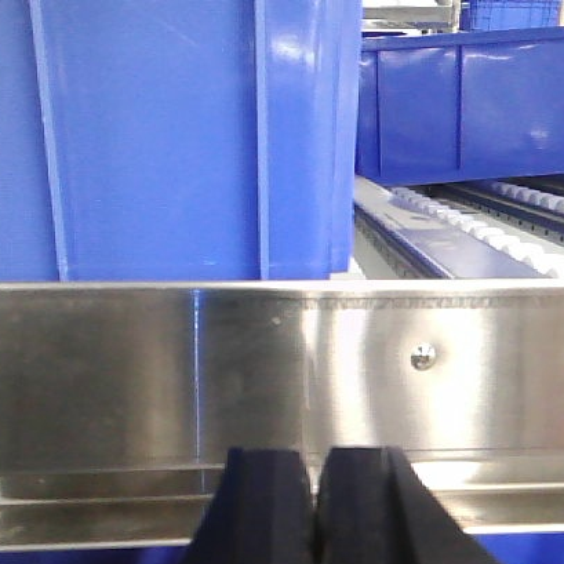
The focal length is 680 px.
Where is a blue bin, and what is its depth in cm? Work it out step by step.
Pixel: (462, 106)
Endpoints: (538, 29), (546, 173)
Size in pixels = sqrt((546 - 538)^2 + (173 - 29)^2) = 144 px
Actual size: about 16.8 cm
Distance from the camera = focal length * actual size / size in pixels = 680 * 16.8 / 144 = 79.3 cm
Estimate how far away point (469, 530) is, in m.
0.26
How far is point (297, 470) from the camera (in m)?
0.10
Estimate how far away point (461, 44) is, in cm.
79.7
